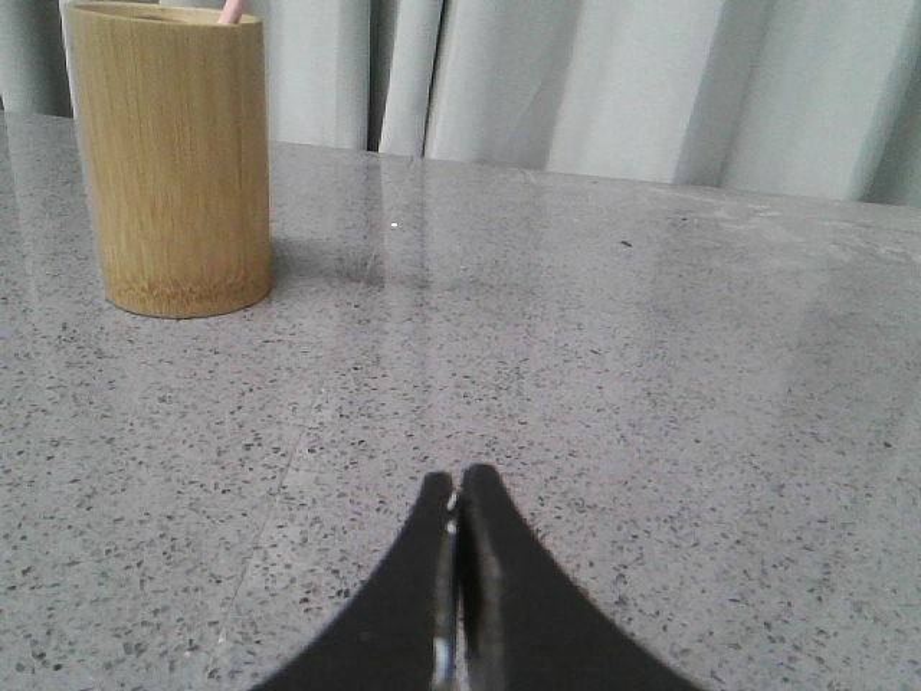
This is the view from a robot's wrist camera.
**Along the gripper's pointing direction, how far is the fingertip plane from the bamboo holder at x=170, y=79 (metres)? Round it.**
about 0.20m

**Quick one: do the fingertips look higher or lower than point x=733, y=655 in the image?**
higher

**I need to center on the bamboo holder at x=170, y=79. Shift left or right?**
left

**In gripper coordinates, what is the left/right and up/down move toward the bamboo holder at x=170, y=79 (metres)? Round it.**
left 0.12m and up 0.06m

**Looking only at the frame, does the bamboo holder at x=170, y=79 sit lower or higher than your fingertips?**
higher

